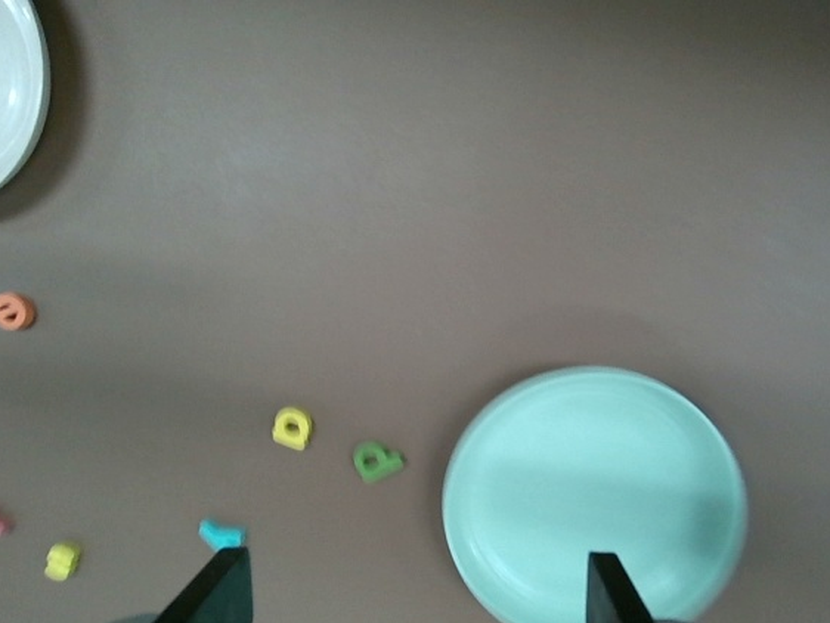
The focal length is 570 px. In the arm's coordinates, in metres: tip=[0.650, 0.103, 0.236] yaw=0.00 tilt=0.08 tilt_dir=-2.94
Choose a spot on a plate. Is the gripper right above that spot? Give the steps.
Plate: pixel (594, 504)
Going straight down, the gripper lands at: (469, 396)
Error right in the image: about 0.088 m
Error up in the image: about -0.078 m
Image right, in the arm's axes = (cos(yaw), sin(yaw)) = (cos(0.00), sin(0.00)) = (1.000, 0.000)
Image up, in the arm's axes = (-sin(yaw), cos(yaw)) = (0.000, 1.000)
Move = error right * image right + error up * image up = 0.088 * (1.000, 0.000) + (-0.078) * (0.000, 1.000) = (0.088, -0.078) m
Target = tip + move = (0.650, 0.103) + (0.088, -0.078) = (0.738, 0.025) m
Distance to move = sqrt(0.088^2 + (-0.078)^2) = 0.118 m
Lined up (within 0.02 m)? 0.118 >= 0.02, so no
